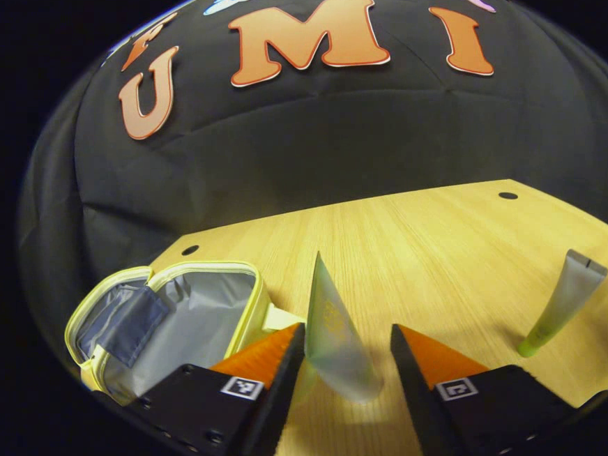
1. Which of these is closer to the viewer: point (175, 298) or point (335, 190)?
Point (175, 298)
2. Need depth of the wooden table at (434, 249) from the camera.
305 millimeters
3. Assess if the yellow-trimmed suitcase at (184, 319) is at a larger distance from the camera than point (357, 127). Write 1 for yes and 0 for no.
0
4. Find the depth of point (236, 382).
68 millimeters
5. Compare the depth of point (362, 315) and point (374, 146); which is closer to the camera?
Point (362, 315)
6. How far does point (369, 194) lie from the point of view of this shot?
571 millimeters
7. What's the straight distance from the wooden table at (434, 249) over to the yellow-trimmed suitcase at (184, 319)?
420 millimeters
